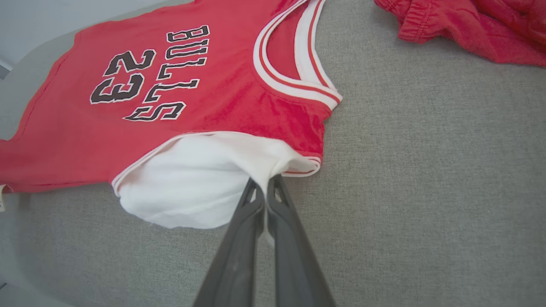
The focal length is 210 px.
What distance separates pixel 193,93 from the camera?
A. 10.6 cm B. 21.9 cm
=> B
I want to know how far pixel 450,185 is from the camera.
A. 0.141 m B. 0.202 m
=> A
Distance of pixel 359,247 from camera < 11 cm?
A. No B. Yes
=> A
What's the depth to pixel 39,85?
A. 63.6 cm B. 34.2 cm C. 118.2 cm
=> B
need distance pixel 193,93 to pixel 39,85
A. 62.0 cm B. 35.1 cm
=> B
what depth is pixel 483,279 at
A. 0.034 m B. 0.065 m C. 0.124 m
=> C
